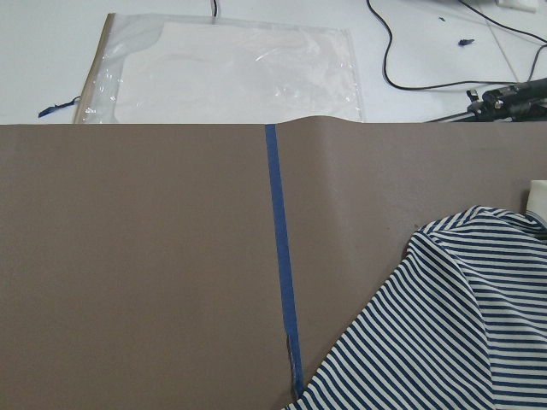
Q: how about point (149,376), is it farther than 100 millimeters from the camera
True or false?
A: True.
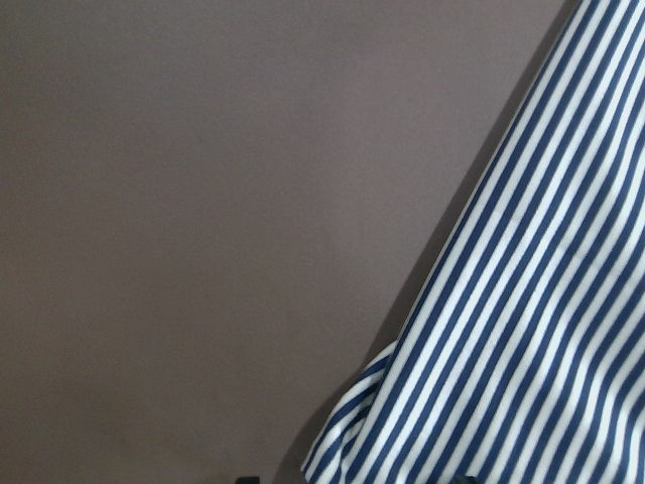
Q: how about point (225,387), is it farther than 350 millimeters from the camera
True or false?
A: False.
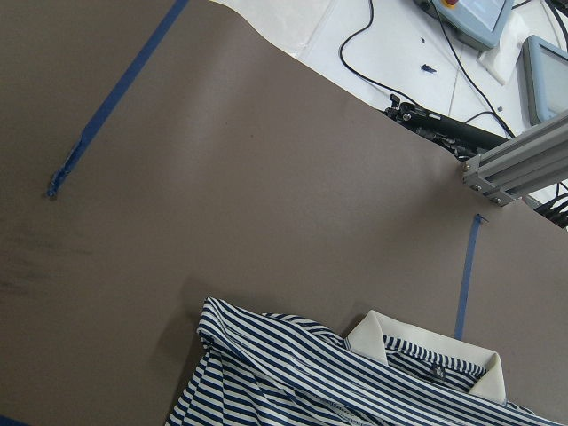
Q: how about point (269,219), is it farther than 190 millimeters from the camera
True or false?
A: True.
